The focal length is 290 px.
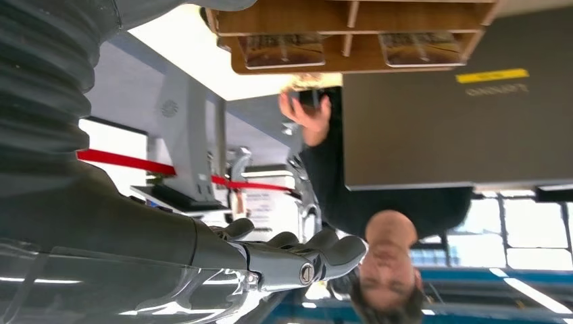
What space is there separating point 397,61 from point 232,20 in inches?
5.08

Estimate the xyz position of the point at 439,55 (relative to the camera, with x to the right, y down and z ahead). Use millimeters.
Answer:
(112, -80, 210)

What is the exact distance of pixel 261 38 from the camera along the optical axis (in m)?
0.229

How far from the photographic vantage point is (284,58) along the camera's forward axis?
225 mm

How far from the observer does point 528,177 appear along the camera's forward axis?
29.2 centimetres

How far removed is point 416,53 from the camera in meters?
0.211

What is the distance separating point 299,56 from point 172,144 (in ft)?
4.383

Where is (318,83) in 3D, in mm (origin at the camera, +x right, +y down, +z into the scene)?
(70, -174, 617)

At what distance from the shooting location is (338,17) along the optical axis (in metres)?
0.225

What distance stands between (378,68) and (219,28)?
13.6 centimetres

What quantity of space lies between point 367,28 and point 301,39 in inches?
2.02

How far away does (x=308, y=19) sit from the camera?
8.84 inches

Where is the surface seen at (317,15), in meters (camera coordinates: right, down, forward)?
(0.025, -0.117, 0.225)

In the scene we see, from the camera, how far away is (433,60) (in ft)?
0.681

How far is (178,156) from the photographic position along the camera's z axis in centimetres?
141.7

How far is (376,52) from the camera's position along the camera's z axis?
255 mm
